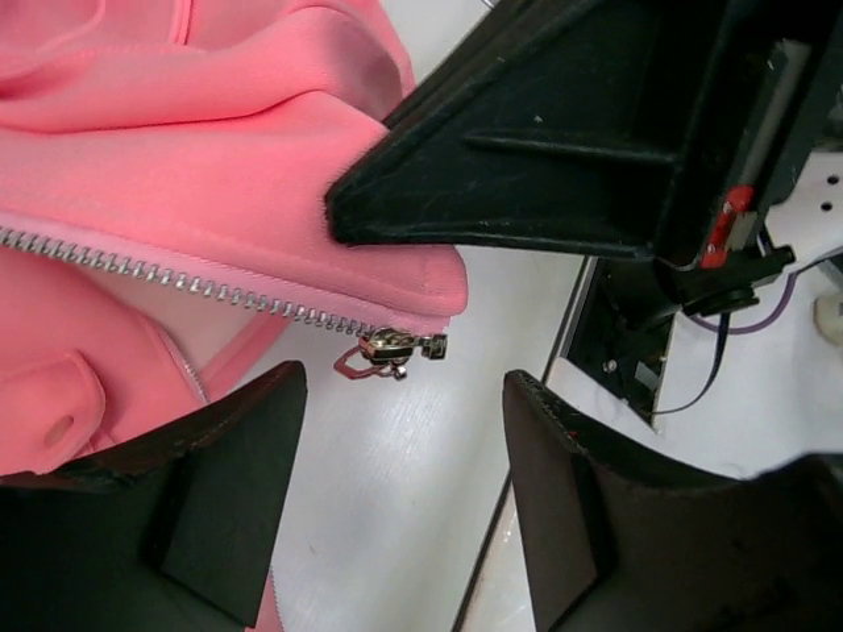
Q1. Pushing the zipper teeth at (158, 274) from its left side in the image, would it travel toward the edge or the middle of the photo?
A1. The middle.

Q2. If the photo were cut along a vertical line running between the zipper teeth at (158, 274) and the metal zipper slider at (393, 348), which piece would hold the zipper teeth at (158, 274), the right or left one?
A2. Left.

